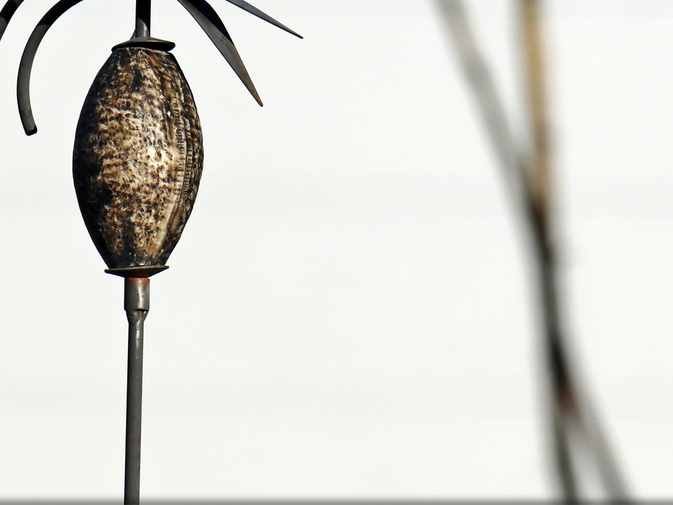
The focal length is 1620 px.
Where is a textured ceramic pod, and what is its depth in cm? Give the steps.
Position in the image: (137, 155)
Endpoints: (131, 272), (142, 41)
Size in the image = √((142 − 131)² + (272 − 41)²) = 231 px
Real size ≈ 12.9 cm
Depth = focal length × real size / size in the image = 1620 × 12.9 / 231 = 90.5 cm
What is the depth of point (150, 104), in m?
0.90
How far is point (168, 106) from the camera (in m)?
0.91
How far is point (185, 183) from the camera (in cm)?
91.4
